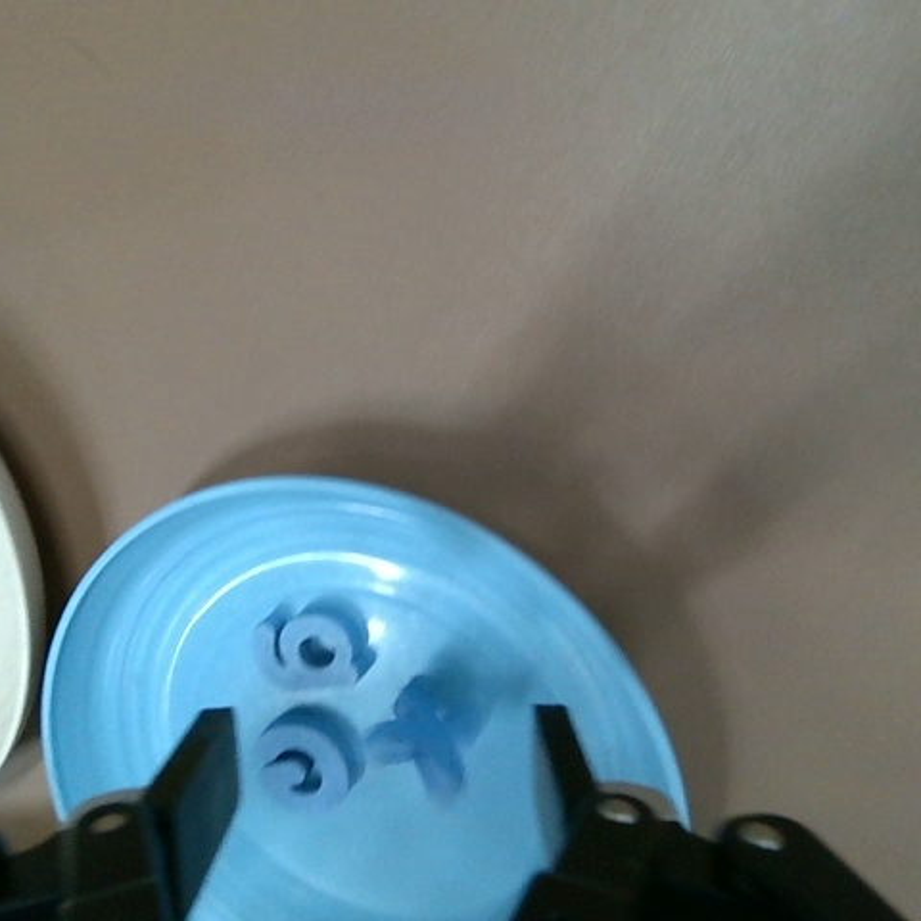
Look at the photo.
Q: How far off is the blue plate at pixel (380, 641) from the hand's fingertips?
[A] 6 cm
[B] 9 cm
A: [A] 6 cm
